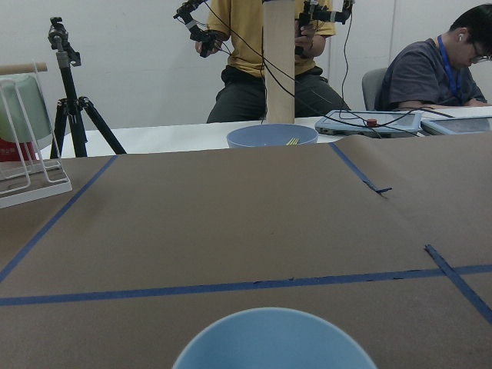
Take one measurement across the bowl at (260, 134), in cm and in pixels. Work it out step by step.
Actual span ≈ 19.7 cm
Edges: (227, 137), (316, 132)
Span in pixels = sqrt((316 - 227)^2 + (137 - 132)^2) = 89 px
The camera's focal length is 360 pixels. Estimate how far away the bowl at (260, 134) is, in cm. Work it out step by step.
Distance from the camera = focal length * actual span / span in pixels = 360 * 19.7 / 89 = 79.7 cm
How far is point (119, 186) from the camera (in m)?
0.526
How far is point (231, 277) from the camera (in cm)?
31.5
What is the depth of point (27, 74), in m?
0.495
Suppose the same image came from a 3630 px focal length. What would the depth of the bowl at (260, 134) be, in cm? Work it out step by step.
Distance from the camera = focal length * actual span / span in pixels = 3630 * 19.7 / 89 = 803.5 cm
